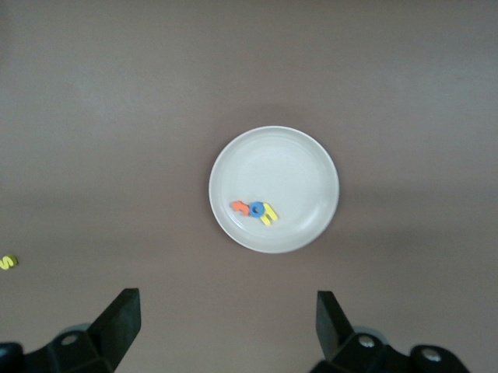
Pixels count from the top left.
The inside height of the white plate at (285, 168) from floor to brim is 1.8 centimetres.
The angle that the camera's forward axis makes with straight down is 10°.
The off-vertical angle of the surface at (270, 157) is 88°.
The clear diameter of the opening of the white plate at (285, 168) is 18.8 centimetres.
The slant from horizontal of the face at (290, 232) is 20°.
